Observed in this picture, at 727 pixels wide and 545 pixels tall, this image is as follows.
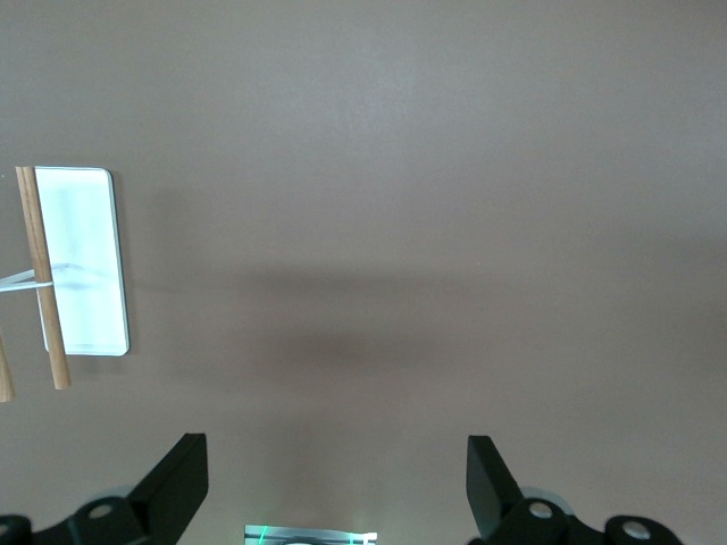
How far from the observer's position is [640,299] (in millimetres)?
557

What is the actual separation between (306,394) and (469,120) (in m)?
0.402

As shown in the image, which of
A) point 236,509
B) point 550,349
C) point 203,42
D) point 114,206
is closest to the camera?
point 203,42

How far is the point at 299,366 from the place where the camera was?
0.583m

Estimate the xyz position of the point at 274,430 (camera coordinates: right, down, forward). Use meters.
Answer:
(-0.128, 0.213, 0.608)

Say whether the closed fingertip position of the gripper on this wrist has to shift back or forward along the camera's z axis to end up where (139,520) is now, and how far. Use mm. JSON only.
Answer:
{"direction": "back", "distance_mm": 60}

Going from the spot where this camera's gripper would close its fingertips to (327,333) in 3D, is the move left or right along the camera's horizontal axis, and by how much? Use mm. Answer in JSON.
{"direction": "left", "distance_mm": 41}

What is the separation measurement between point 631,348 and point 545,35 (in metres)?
0.400

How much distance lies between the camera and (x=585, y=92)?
1.623 feet

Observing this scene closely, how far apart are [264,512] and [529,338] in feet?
1.497

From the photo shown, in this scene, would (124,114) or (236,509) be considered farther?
(236,509)

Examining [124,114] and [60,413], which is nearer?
[124,114]

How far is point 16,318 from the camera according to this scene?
0.568 m

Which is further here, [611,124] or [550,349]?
[550,349]

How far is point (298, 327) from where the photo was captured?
56.9 centimetres

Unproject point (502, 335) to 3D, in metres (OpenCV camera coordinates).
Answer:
(0.176, 0.075, 0.571)

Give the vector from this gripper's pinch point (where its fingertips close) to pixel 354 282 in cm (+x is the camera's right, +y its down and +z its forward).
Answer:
(-0.5, -5.6, 38.9)

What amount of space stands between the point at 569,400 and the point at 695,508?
26.8 cm

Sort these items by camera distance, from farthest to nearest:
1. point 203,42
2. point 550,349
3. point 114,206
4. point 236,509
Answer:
point 236,509 > point 550,349 > point 114,206 > point 203,42

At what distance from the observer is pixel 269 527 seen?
2.132 feet

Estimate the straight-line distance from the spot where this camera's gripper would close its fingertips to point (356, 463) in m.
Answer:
0.499

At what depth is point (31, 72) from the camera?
0.493 metres

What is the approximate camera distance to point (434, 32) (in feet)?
1.574

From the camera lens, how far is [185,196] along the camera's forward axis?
0.527 meters

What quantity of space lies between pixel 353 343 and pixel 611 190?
36.7 cm

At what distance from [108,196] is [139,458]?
367mm

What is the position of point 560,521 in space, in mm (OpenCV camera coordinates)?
(44, 56, 100)
